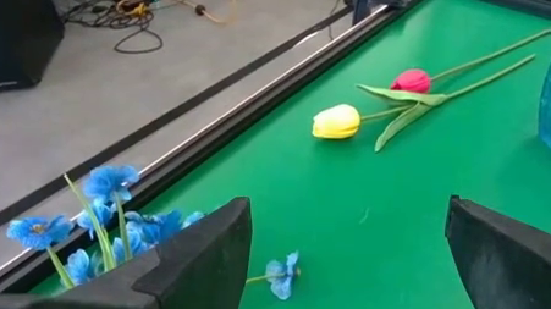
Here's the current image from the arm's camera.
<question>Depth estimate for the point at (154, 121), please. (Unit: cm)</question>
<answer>179.7 cm.</answer>
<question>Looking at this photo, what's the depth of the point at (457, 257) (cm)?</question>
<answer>That's 9.8 cm.</answer>
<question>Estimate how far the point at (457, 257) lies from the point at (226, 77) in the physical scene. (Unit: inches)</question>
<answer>Somewhere around 77.4 in.</answer>
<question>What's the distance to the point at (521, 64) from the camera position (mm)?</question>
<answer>Around 474 mm.</answer>
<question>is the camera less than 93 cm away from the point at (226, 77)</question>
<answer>No</answer>
